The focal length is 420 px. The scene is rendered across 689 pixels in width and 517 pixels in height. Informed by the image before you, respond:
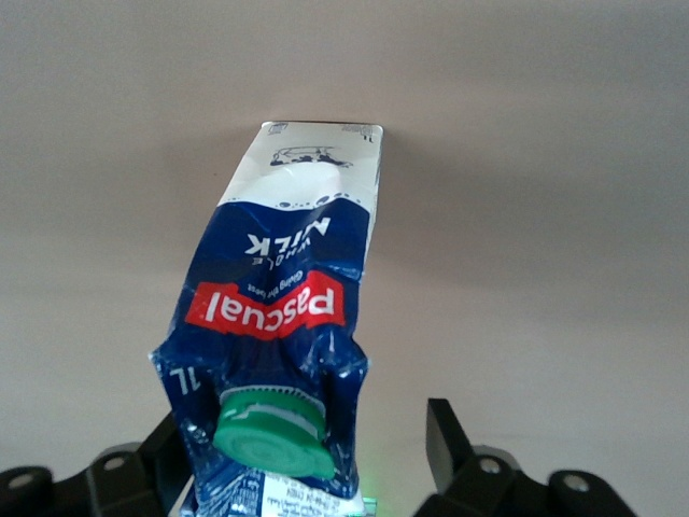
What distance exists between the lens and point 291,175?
16.6 cm

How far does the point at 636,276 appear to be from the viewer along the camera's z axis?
30.4 cm

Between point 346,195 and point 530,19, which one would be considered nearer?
point 346,195

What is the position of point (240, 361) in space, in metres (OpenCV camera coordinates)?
(-0.026, 0.025, 0.103)

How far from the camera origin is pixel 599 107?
235 mm

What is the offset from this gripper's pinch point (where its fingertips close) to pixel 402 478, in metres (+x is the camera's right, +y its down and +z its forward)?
(0.078, 0.208, 0.344)

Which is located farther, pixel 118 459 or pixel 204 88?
pixel 204 88

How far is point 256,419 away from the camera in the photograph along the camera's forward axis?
98mm

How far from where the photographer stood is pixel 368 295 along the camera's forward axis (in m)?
0.330

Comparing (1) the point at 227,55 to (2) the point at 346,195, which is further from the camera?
(1) the point at 227,55

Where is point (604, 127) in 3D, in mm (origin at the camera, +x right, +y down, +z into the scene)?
(150, -77, 241)

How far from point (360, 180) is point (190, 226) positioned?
177 mm

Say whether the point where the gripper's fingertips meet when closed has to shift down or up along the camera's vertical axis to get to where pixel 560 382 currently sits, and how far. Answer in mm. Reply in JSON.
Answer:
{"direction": "down", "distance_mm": 53}

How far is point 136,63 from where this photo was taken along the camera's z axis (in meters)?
0.234

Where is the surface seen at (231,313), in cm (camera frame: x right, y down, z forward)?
(-3.0, 1.4, 10.8)

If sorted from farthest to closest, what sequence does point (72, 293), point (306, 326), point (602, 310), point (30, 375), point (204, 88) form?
point (30, 375), point (72, 293), point (602, 310), point (204, 88), point (306, 326)

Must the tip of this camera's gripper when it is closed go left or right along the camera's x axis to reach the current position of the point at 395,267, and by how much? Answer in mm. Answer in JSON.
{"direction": "right", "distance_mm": 47}

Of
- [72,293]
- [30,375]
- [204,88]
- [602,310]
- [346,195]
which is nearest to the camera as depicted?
[346,195]

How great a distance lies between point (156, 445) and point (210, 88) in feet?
0.647

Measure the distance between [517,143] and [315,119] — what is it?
0.400ft

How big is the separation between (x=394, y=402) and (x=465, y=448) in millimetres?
309

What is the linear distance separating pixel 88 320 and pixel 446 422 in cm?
35.3

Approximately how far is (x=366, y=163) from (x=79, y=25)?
0.586ft

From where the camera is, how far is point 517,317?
33.5 cm

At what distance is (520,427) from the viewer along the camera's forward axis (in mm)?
428

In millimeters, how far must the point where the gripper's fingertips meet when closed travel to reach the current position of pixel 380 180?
157

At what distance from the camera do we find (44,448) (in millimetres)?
516
